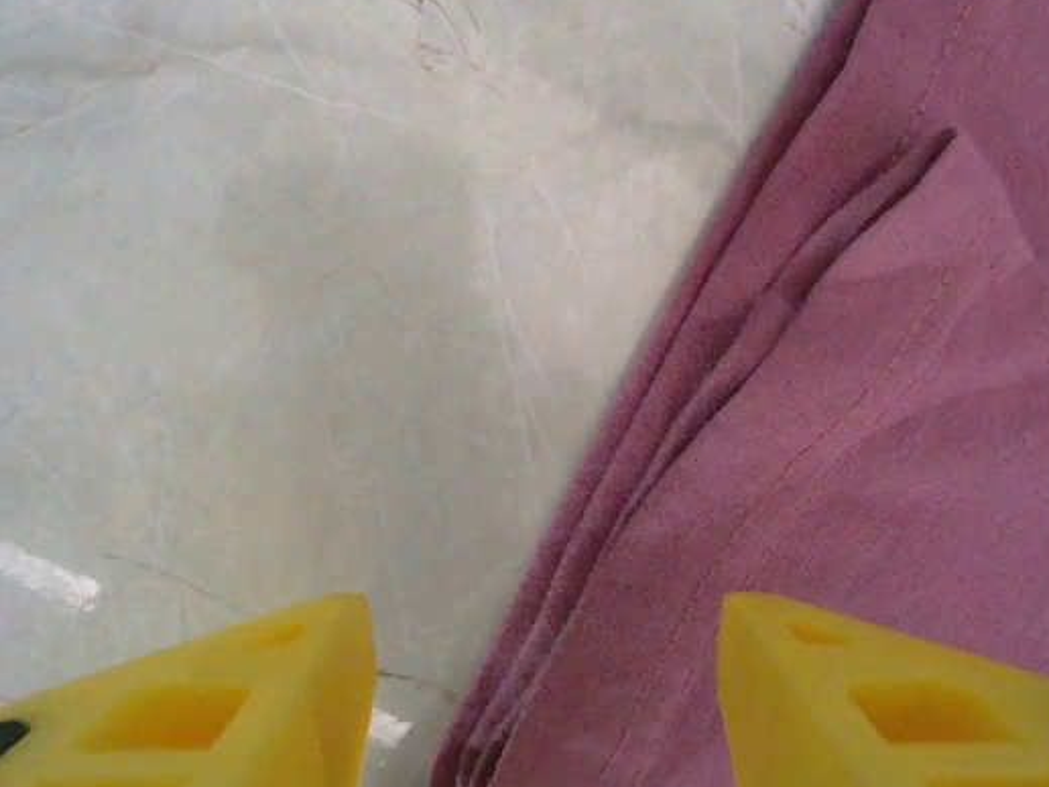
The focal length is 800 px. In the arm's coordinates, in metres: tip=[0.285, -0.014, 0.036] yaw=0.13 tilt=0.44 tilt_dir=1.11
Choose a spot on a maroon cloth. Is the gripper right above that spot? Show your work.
Maroon cloth: at (909, 403)
Going straight down, the gripper lands at: (510, 576)
Offset right in the picture ≈ 0.061 m
Offset up in the picture ≈ 0.021 m
Picture right, in the arm's axes = (cos(yaw), sin(yaw)) = (cos(0.13), sin(0.13)) = (0.992, 0.130)
Picture up, in the arm's axes = (-sin(yaw), cos(yaw)) = (-0.130, 0.992)
Move = offset right * picture right + offset up * picture up = 0.061 * (0.992, 0.130) + 0.021 * (-0.130, 0.992) = (0.058, 0.029) m
New position = tip + move = (0.285, -0.014) + (0.058, 0.029) = (0.343, 0.015) m
Length of the move = sqrt(0.058^2 + 0.029^2) = 0.065 m
Lined up (within 0.02 m)? 0.065 >= 0.02, so no
